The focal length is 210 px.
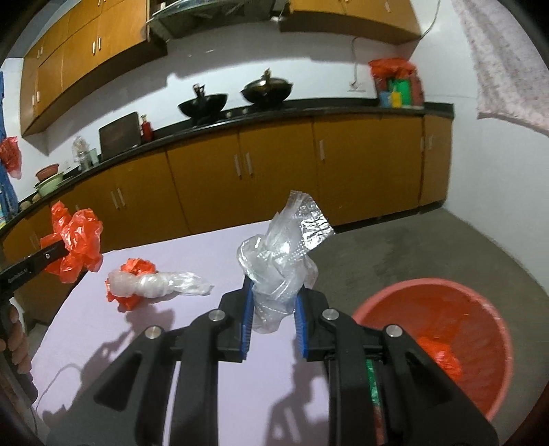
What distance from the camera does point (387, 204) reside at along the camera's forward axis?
122.4cm

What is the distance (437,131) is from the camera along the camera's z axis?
1007 millimetres

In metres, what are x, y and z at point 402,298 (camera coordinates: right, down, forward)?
(0.204, 0.118, 0.273)

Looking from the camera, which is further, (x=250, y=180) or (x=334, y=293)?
(x=250, y=180)

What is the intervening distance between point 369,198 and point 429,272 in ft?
1.880

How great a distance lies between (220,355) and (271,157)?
3.357 feet

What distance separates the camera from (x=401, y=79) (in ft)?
3.657

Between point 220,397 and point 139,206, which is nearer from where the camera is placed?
point 220,397

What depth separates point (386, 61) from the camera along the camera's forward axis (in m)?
1.134

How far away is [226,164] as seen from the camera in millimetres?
1002

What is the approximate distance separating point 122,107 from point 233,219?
4.422 ft

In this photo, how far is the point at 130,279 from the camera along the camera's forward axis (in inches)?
11.23

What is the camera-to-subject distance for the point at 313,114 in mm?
925

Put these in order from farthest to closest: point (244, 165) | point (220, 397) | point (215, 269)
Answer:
point (244, 165) > point (215, 269) > point (220, 397)

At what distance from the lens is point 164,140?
2.904 feet

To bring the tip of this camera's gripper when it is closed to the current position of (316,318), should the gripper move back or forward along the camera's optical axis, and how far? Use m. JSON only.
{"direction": "back", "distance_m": 0.048}

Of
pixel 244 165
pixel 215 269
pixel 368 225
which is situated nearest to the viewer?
pixel 215 269

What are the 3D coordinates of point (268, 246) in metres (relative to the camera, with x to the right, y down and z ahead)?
(-0.003, 0.012, 0.116)

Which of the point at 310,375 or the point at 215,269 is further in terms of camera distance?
the point at 215,269

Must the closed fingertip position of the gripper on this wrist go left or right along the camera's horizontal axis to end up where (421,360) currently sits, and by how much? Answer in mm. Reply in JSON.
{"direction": "right", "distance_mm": 50}

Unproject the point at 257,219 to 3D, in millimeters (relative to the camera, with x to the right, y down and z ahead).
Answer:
(-85, -26, 1157)

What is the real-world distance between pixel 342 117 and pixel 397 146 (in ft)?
1.336

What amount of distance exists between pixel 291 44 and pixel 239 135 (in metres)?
0.996

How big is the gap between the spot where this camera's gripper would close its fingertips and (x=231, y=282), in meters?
0.237

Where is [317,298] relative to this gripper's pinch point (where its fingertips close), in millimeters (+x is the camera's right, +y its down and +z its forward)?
(20, 0, -34)

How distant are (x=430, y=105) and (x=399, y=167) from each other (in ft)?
2.512

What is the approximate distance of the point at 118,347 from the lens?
0.223 metres
